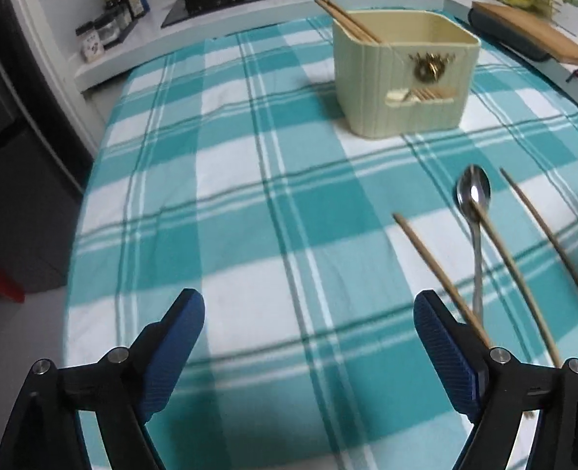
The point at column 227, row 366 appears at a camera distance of 0.22 metres.
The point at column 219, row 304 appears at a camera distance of 0.25 metres.
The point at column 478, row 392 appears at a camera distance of 0.06 metres.
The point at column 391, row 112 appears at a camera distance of 0.30 metres.
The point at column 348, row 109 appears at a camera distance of 0.34 metres.
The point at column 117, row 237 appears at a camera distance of 0.31 metres.
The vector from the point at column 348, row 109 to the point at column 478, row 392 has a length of 0.34 metres.
